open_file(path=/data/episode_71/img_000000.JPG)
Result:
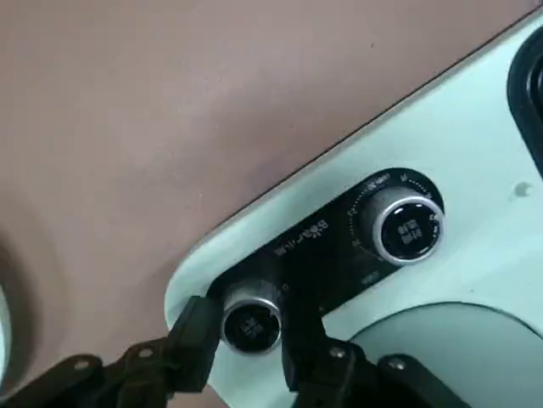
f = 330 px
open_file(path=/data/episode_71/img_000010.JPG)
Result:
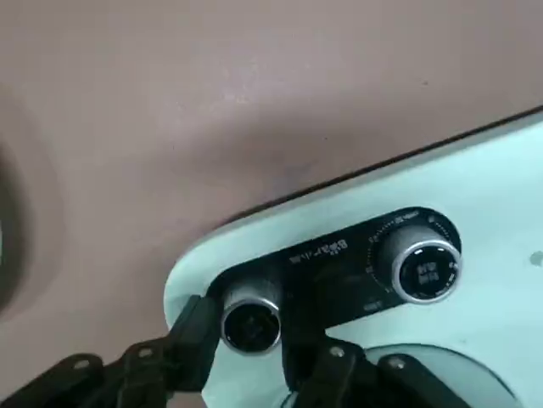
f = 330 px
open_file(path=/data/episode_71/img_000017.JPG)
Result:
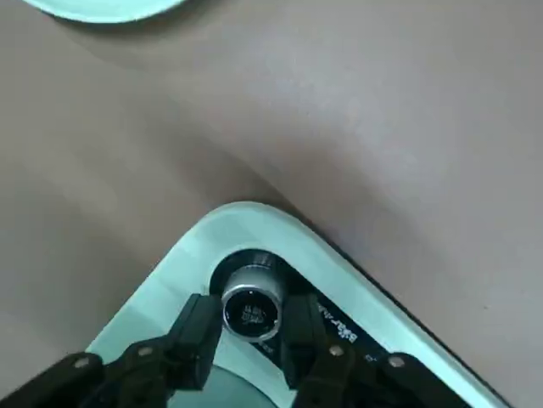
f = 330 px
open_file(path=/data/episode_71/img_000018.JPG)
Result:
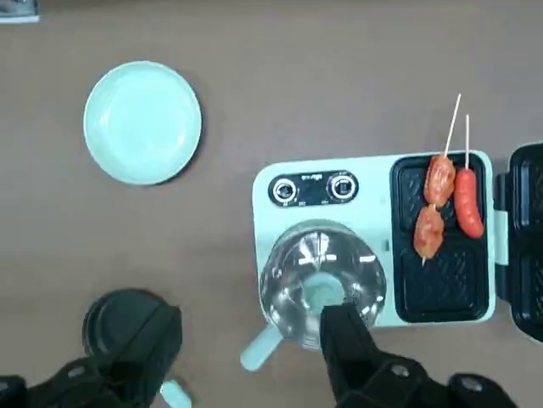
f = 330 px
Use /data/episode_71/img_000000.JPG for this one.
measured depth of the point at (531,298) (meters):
0.174
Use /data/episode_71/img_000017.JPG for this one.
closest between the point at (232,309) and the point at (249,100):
point at (232,309)
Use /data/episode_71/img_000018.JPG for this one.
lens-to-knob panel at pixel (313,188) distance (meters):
0.491
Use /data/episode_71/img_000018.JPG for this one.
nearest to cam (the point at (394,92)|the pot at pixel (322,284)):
pot at pixel (322,284)
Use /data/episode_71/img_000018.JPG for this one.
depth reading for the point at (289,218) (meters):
0.497
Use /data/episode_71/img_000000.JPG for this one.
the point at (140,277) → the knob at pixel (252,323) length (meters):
0.110
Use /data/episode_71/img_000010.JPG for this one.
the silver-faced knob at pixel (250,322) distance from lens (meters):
0.153
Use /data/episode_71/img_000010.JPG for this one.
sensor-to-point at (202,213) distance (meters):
0.217
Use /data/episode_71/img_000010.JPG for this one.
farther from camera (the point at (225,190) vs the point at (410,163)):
point at (225,190)
